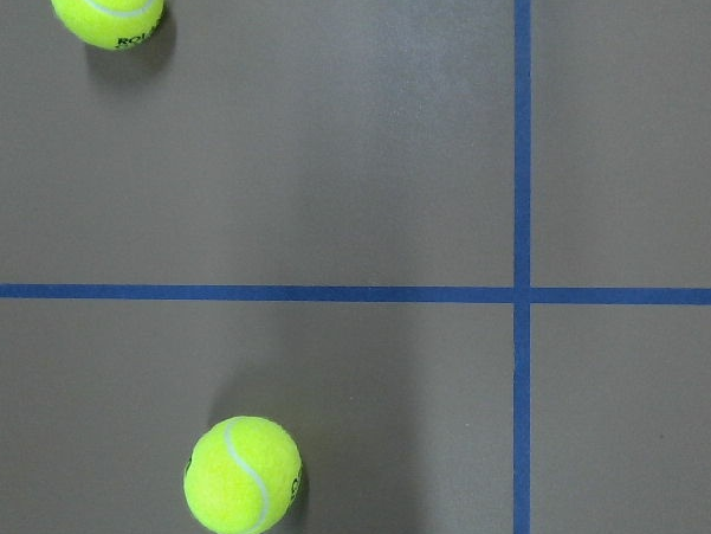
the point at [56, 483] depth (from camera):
38.2 centimeters.
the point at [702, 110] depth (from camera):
33.2 centimeters.
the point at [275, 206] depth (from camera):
36.7 centimeters.
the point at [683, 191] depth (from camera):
33.1 centimeters.
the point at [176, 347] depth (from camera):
37.3 centimeters.
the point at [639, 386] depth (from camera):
33.1 centimeters.
